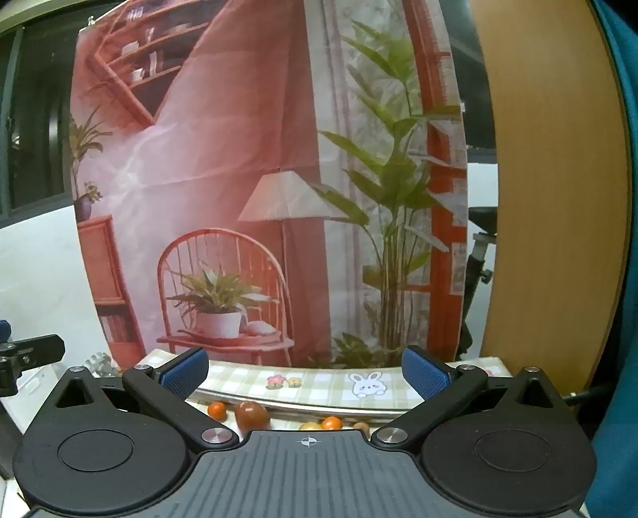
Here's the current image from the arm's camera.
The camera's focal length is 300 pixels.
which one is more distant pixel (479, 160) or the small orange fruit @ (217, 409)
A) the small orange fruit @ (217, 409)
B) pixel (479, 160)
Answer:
B
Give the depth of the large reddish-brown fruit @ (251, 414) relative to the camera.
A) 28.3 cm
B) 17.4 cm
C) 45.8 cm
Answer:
C
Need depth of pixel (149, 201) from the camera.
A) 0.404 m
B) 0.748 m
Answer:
B
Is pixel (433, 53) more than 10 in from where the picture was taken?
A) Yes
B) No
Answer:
A
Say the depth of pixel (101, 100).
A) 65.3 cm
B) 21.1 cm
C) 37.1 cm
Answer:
A
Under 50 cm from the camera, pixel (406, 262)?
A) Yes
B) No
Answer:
B
